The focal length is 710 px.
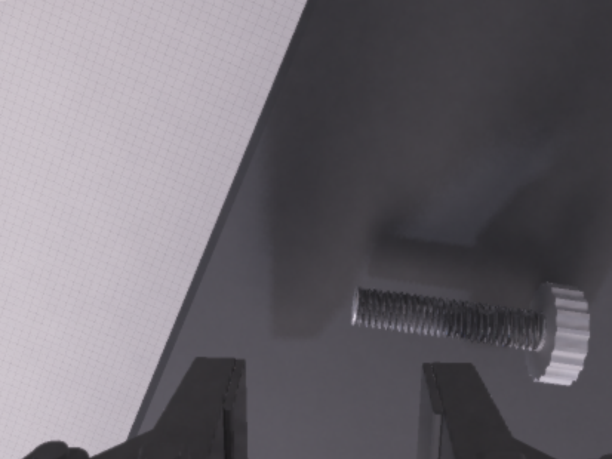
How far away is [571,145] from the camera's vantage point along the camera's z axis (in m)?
0.136

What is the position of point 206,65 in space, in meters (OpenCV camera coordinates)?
(-0.127, -0.210, 0.915)

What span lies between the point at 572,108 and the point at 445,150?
25 mm

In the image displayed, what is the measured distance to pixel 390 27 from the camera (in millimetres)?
132

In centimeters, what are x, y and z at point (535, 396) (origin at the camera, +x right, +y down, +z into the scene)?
(4.9, 3.6, 15.2)

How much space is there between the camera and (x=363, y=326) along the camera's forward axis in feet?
0.491

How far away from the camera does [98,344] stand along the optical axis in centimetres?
104.2

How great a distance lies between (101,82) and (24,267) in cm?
29.0

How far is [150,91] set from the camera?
0.929 metres

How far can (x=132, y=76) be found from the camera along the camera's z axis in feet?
3.035

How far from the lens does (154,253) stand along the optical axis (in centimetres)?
99.6

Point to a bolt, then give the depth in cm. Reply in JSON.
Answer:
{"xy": [537, 330], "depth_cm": 13.4}

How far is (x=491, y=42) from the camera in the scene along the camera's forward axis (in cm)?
13.1
